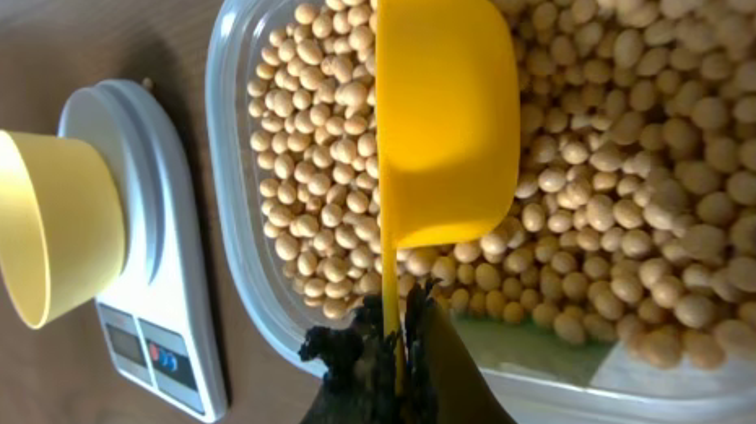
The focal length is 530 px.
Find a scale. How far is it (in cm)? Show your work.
Location: (153, 304)
Endpoints: (108, 80), (178, 407)
Apparent span = √((178 - 108)² + (407 - 80)²) = 334 px
Actual span ≈ 22.1 cm
Depth = focal length · actual span / apparent span = 530 · 22.1 / 334 = 35.1 cm
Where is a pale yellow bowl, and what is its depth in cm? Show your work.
Location: (56, 213)
Endpoints: (39, 135), (74, 307)
Apparent span = √((74 - 39)² + (307 - 135)²) = 176 px
Actual span ≈ 10.0 cm
Depth = focal length · actual span / apparent span = 530 · 10.0 / 176 = 30.1 cm
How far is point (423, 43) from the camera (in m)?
0.11
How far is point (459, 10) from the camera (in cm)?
11.5
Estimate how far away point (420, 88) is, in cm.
10.9
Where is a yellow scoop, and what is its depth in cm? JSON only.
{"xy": [446, 67], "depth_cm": 11.1}
